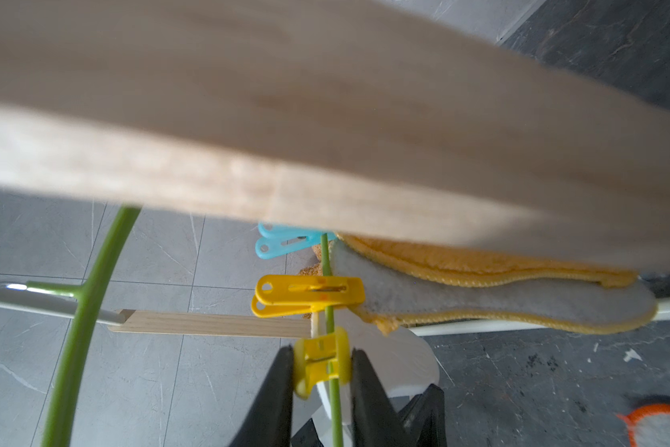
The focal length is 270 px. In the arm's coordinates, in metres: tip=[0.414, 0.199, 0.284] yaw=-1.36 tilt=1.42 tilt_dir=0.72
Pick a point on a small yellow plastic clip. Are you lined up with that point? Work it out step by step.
Small yellow plastic clip: at (321, 357)
Spot straight below the gripper: right of the picture
Offset right in the picture ~ -0.013 m
Offset up in the picture ~ 0.003 m
Picture right, in the arm's axes = (cos(yaw), sin(yaw)) = (cos(-1.36), sin(-1.36)) = (0.209, -0.978)
Picture up, in the arm's axes = (-sin(yaw), cos(yaw)) = (0.978, 0.209)
Move = offset right * picture right + offset up * picture up = -0.013 * (0.209, -0.978) + 0.003 * (0.978, 0.209) = (0.000, 0.013) m
Goal = tip + move = (0.414, 0.199) + (0.000, 0.013) = (0.414, 0.212) m
Distance to move = sqrt(0.000**2 + 0.013**2) = 0.013 m
Lined up (within 0.02 m)? 0.013 < 0.02, so yes
